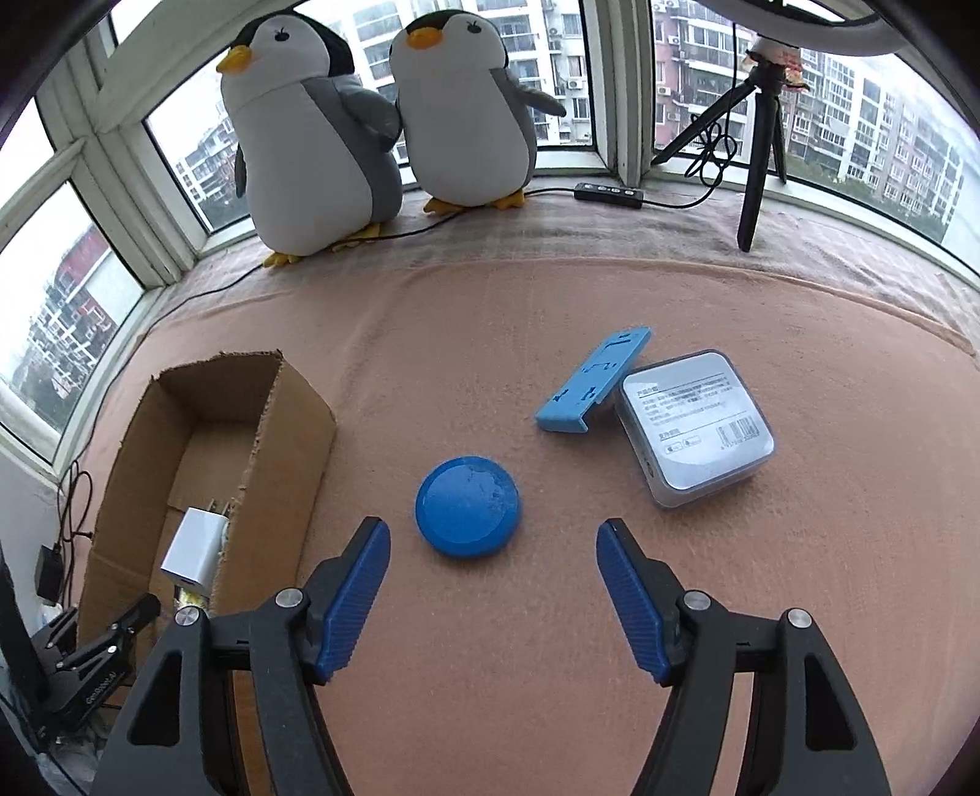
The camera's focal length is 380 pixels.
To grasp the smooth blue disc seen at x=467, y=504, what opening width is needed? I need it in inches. 2 inches.
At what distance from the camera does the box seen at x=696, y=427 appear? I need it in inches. 6 inches.
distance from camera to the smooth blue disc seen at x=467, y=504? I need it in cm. 17 centimetres.
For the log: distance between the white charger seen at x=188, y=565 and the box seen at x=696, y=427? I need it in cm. 28 centimetres.
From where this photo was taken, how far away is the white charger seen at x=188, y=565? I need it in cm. 15 centimetres.
